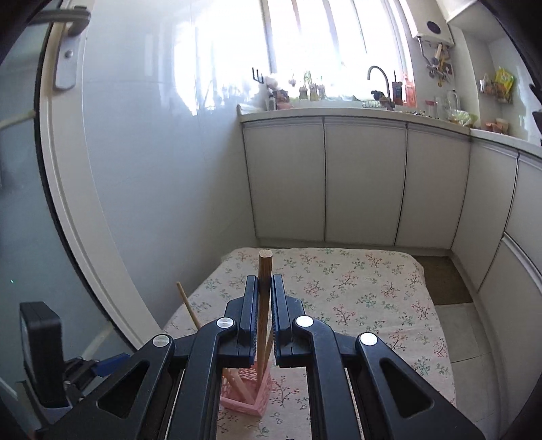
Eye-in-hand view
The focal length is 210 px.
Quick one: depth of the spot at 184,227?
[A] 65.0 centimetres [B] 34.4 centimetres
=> A
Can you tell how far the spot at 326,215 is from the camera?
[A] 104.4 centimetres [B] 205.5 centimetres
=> A
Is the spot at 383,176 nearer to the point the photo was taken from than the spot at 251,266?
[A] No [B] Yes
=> A
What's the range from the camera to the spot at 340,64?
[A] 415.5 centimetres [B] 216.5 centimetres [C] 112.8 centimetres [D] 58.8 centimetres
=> C
